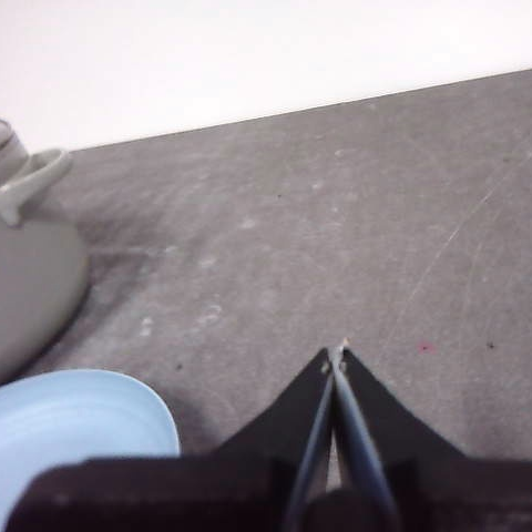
claw alignment to the plate located at [61, 444] - left by 153 mm, down by 124 mm
end effector lateral offset to the steamer located at [16, 278] - left by 204 mm
gripper approach offset of the steamer located at [16, 278] - 183 mm
